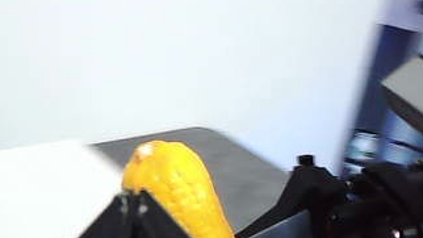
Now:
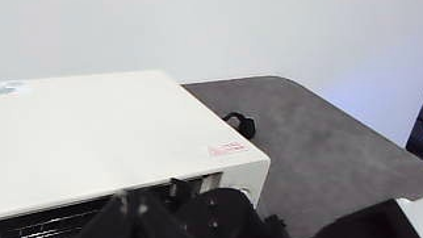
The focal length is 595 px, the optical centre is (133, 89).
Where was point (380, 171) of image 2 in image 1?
hidden
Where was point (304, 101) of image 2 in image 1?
[227, 152]
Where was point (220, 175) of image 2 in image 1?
out of view
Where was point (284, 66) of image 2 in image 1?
[207, 118]
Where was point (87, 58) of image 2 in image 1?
[3, 125]
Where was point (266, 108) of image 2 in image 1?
hidden
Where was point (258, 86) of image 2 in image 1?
[181, 139]
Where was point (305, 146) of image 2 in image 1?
[231, 198]
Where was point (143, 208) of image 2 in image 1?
on the gripper
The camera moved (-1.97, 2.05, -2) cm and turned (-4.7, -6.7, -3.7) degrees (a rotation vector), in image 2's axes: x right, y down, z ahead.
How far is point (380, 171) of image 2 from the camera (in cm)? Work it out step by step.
In image 1: hidden, so can't triangulate
Depth ≈ 101.7 cm
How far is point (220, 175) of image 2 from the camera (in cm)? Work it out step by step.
In image 1: out of view, so can't triangulate
Depth ≈ 55.3 cm
